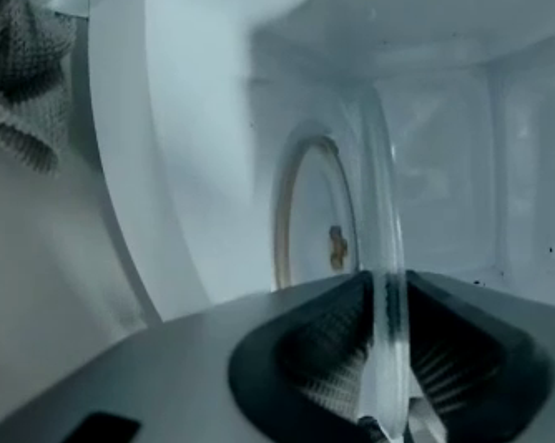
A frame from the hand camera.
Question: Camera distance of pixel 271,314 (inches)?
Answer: That's 3.4 inches.

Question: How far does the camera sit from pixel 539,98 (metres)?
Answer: The camera is 0.108 metres from pixel 539,98.

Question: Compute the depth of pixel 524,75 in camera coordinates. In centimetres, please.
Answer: The camera is 11.2 centimetres from pixel 524,75.

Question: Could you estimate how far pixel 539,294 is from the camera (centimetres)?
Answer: It's 16.5 centimetres away.

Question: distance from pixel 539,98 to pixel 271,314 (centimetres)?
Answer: About 23.8 centimetres, straight-line.

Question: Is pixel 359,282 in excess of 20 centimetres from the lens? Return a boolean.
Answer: False

